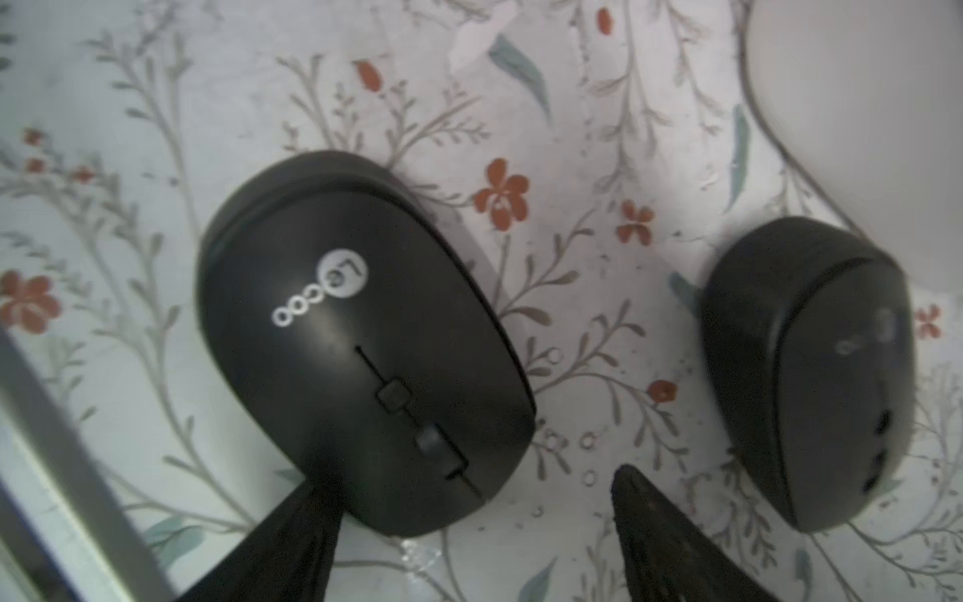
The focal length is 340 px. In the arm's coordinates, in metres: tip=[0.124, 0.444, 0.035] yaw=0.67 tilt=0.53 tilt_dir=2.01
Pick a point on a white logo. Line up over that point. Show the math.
White logo: at (343, 274)
Going straight down, the gripper lands at: (479, 488)
Error right in the picture ≈ -0.033 m
Error up in the picture ≈ 0.054 m
Picture right, in the arm's axes = (cos(yaw), sin(yaw)) = (cos(0.67), sin(0.67)) = (0.784, 0.621)
Picture up, in the arm's axes = (-sin(yaw), cos(yaw)) = (-0.621, 0.784)
Move = error right · picture right + error up · picture up = -0.033 · (0.784, 0.621) + 0.054 · (-0.621, 0.784) = (-0.059, 0.022) m
New position = tip + move = (0.124, 0.444) + (-0.059, 0.022) = (0.065, 0.466) m
Distance to move = √((-0.059)² + 0.022²) = 0.063 m
Already lined up (within 0.02 m)? 0.063 ≥ 0.02, so no
